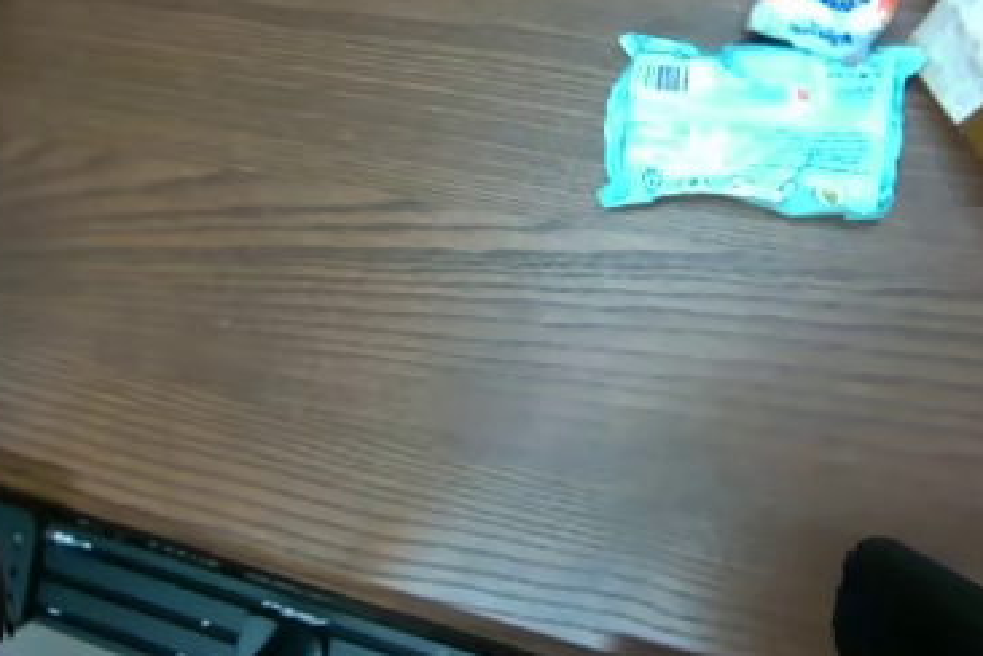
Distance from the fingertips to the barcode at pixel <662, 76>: 32.1 cm.
